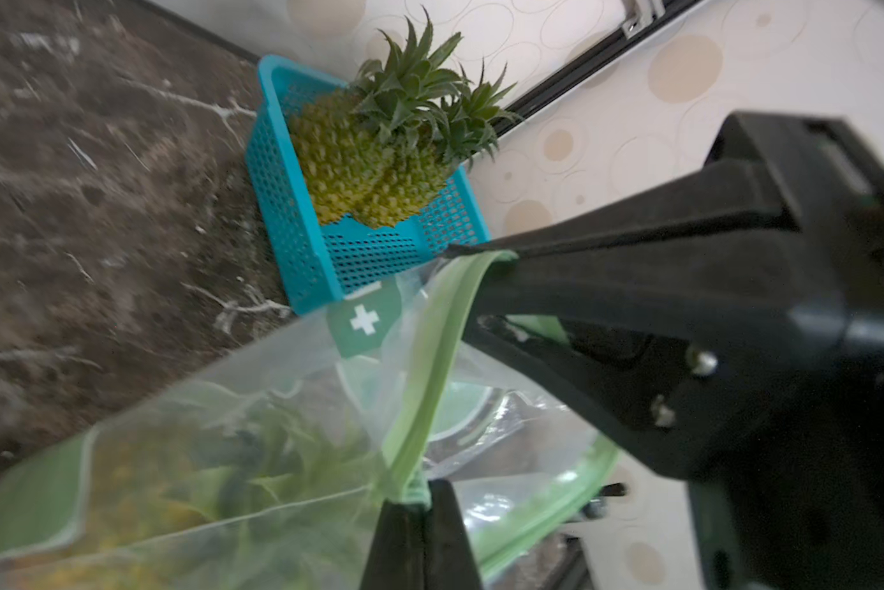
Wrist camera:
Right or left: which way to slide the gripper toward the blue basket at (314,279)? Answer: Left
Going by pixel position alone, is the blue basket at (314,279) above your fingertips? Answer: Yes
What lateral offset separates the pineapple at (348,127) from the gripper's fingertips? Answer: Left: 67 millimetres
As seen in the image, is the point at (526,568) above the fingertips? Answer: No
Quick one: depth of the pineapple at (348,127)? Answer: 419 millimetres
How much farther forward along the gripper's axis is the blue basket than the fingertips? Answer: 290 millimetres
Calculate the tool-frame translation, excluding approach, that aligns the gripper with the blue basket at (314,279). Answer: Left: 96 millimetres, down: 108 millimetres
